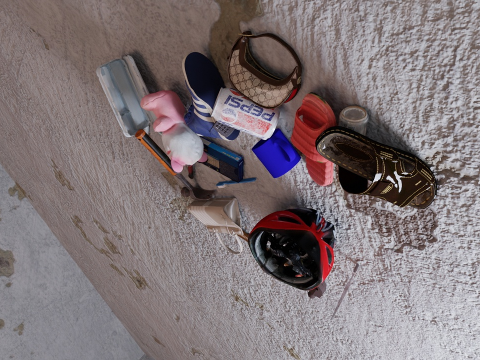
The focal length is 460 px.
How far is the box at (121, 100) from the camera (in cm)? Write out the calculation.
Edges: (114, 60), (147, 133)
Real size across the view ≈ 21.7 cm
Apparent size = √((147 − 114)² + (133 − 60)²) = 80 px
Distance = focal length × real size / apparent size = 460 × 21.7 / 80 = 124.8 cm
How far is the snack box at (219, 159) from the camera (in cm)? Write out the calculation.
Edges: (201, 137), (242, 179)
Real size across the view ≈ 16.1 cm
Apparent size = √((242 − 201)² + (179 − 137)²) = 59 px
Distance = focal length × real size / apparent size = 460 × 16.1 / 59 = 125.5 cm
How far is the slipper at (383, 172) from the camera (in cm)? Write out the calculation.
Edges: (315, 146), (436, 194)
Real size across the view ≈ 24.5 cm
Apparent size = √((436 − 315)² + (194 − 146)²) = 130 px
Distance = focal length × real size / apparent size = 460 × 24.5 / 130 = 86.7 cm
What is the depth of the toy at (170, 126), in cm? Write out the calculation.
Edges: (155, 92), (192, 165)
Real size across the view ≈ 21.0 cm
Apparent size = √((192 − 155)² + (165 − 92)²) = 82 px
Distance = focal length × real size / apparent size = 460 × 21.0 / 82 = 117.8 cm
